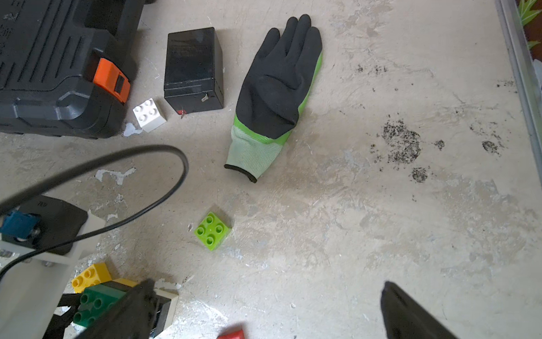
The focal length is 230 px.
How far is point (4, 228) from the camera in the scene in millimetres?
150

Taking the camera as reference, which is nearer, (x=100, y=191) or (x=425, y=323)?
(x=425, y=323)

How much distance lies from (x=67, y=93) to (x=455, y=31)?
53.9 centimetres

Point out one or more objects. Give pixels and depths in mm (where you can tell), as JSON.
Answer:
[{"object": "green toy block", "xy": [93, 304]}, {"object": "glove", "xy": [277, 90], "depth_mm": 317}]

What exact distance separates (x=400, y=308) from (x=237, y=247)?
0.23 m

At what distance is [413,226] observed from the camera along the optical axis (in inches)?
11.46

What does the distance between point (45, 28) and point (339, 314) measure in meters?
0.51

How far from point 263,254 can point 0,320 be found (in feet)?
0.72

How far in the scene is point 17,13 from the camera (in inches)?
12.34

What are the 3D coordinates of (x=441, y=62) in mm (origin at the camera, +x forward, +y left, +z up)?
(343, -245, 144)

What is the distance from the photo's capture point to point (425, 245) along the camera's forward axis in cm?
28.5

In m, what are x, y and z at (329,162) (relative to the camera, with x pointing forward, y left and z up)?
(0.316, -0.078, 0.009)

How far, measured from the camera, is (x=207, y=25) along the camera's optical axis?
0.39 m

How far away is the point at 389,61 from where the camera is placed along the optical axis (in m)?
0.35

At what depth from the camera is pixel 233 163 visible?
0.30m

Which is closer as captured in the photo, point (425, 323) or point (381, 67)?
point (425, 323)

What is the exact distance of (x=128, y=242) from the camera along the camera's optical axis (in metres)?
0.30

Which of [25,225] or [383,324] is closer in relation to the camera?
[25,225]
